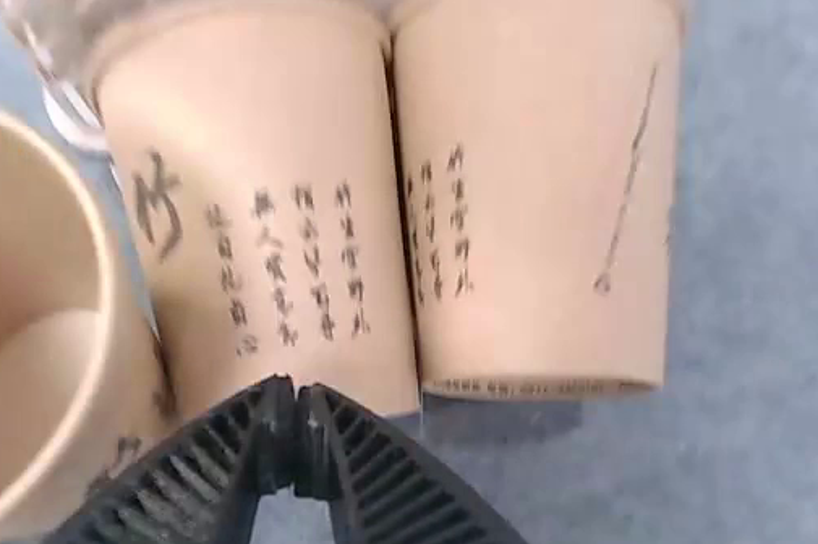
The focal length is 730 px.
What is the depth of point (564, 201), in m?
0.143
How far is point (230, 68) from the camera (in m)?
0.146
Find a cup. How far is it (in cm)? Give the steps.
Location: (538, 62)
Edges: (402, 170), (673, 170)
Apparent size = 673 − 402 = 271 px
Physical size ≈ 5.6 cm
Distance from the camera = focal length × physical size ÷ apparent size = 730 × 5.6 ÷ 271 = 15.1 cm
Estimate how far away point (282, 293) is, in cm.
14.4
